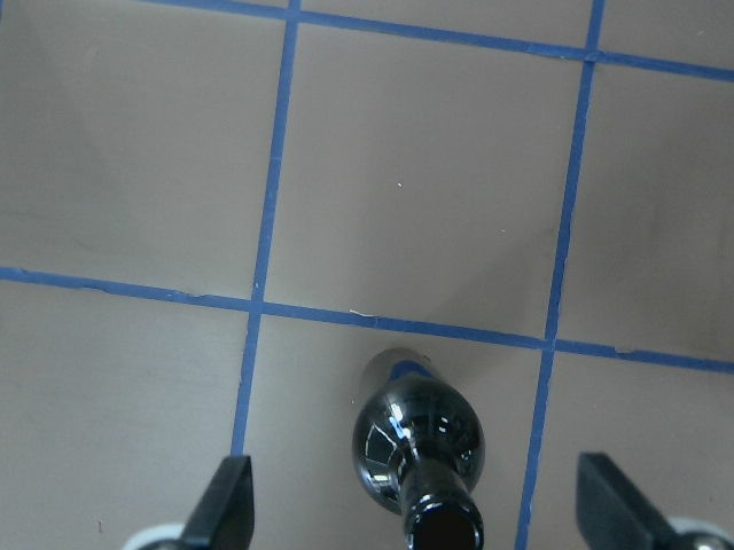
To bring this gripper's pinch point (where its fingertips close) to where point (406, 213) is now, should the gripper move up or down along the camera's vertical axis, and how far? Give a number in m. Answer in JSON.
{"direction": "up", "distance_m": 0.108}

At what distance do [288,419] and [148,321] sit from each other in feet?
0.458

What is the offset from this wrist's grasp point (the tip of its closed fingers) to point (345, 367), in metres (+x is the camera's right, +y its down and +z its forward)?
(-0.033, 0.018, 0.273)

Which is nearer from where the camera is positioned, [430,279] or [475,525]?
[475,525]

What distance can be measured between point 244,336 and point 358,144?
18.2cm

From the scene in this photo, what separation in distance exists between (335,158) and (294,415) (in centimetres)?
21.3

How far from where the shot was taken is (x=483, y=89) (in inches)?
17.12

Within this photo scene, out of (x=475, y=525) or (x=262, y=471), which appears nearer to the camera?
(x=475, y=525)

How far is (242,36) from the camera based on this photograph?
1.418 ft

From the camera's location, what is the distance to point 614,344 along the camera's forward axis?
43.7cm

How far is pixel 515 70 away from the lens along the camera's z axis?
43.5 centimetres

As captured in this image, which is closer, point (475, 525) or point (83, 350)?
point (475, 525)

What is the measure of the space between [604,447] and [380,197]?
0.277 meters

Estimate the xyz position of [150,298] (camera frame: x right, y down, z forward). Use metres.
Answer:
(-0.180, 0.020, 0.432)

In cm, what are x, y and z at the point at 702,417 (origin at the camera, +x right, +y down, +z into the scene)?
(27.4, 11.9, 43.8)

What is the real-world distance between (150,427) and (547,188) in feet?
1.244

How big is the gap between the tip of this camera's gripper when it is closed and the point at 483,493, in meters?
0.311

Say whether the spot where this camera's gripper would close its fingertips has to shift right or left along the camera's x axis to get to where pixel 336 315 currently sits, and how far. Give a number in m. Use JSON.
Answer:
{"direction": "left", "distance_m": 0.041}

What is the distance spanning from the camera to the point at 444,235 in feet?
1.426

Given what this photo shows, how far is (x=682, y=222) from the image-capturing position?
0.437m

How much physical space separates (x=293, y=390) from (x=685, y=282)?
0.335 m

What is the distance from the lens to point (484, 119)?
435 millimetres

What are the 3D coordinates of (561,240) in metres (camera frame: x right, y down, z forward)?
(0.156, -0.028, 0.436)

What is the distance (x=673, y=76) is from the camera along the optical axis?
1.433 ft

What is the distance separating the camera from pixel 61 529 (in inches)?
17.01
